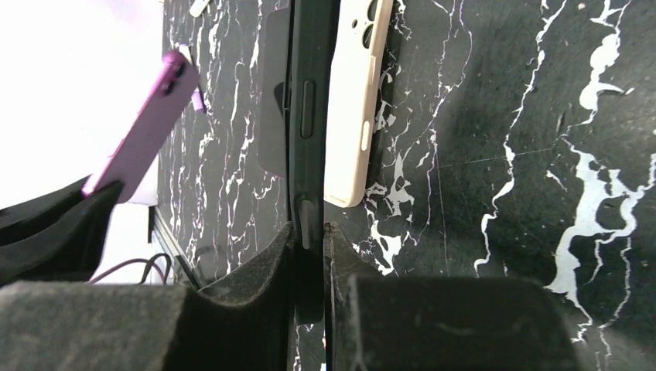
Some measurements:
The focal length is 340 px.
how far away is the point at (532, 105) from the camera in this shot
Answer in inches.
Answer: 6.0 in.
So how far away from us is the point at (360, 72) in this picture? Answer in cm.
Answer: 22.8 cm.
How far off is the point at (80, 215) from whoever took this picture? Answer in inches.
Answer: 9.7 in.
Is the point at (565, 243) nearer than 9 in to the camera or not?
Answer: Yes.
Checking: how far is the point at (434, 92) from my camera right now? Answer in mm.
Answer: 190 mm.
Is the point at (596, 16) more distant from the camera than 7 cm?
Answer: Yes.
